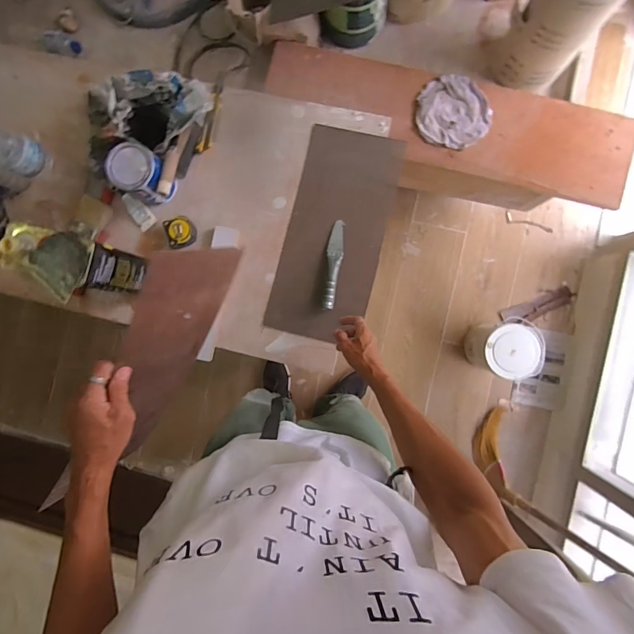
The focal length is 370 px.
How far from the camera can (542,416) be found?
1350mm

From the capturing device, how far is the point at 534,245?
4.471 feet

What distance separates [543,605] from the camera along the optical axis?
25.1 centimetres

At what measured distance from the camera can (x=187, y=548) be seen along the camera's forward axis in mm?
275

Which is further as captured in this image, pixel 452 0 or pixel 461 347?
pixel 461 347

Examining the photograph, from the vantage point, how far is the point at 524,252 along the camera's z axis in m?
1.363

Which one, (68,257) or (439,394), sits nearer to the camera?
(68,257)

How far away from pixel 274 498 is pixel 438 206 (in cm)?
126.2

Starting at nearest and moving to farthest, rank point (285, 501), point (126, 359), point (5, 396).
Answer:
point (285, 501) → point (126, 359) → point (5, 396)

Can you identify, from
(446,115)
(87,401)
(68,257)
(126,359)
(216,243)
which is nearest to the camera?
(87,401)

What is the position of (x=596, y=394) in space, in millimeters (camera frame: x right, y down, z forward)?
(894, 243, 1221)

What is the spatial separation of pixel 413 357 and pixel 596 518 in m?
0.706

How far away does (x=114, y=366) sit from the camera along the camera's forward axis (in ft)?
1.480

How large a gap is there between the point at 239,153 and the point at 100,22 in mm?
743

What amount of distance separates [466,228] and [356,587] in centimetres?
132.8

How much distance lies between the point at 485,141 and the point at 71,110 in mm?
1047

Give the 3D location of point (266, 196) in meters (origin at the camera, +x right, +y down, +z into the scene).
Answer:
(-0.120, -0.287, 0.864)

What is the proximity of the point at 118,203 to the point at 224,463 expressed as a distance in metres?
0.714

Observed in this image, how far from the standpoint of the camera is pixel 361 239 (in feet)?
2.780

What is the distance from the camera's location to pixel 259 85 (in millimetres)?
1043

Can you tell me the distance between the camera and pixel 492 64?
39.09 inches

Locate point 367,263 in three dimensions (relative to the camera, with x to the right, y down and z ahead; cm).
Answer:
(11.5, -12.5, 85.0)

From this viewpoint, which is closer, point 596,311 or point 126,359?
point 126,359
